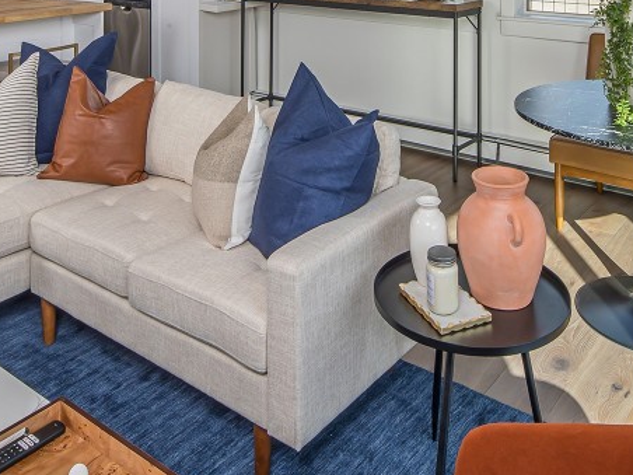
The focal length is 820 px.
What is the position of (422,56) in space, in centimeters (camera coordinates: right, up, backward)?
(68, 116, -531)

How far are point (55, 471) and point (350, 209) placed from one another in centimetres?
110

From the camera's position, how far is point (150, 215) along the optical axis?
110 inches

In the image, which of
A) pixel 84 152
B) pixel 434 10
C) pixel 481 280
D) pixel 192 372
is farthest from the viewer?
pixel 434 10

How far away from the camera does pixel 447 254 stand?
1899 millimetres

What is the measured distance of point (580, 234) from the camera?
389 cm

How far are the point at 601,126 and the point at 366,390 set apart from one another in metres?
1.19

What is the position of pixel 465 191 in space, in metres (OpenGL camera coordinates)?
(0.84, 0.26, -4.57)

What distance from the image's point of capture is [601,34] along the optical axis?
4.17 meters

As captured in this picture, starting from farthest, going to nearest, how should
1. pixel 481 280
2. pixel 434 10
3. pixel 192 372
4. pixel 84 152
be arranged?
pixel 434 10 > pixel 84 152 > pixel 192 372 > pixel 481 280

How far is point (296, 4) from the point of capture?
562cm

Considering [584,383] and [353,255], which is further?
[584,383]

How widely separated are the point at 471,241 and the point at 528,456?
2.51ft

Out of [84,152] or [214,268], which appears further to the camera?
[84,152]

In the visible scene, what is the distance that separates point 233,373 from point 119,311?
52cm

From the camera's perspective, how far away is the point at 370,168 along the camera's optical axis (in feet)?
7.79

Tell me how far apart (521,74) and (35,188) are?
3006 mm

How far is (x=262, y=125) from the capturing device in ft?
8.43

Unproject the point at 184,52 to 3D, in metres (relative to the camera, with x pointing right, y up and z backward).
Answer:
(-0.97, 1.36, -6.13)

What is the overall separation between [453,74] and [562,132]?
2.42m

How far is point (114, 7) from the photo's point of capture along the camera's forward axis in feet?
18.1

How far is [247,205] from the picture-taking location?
250 centimetres
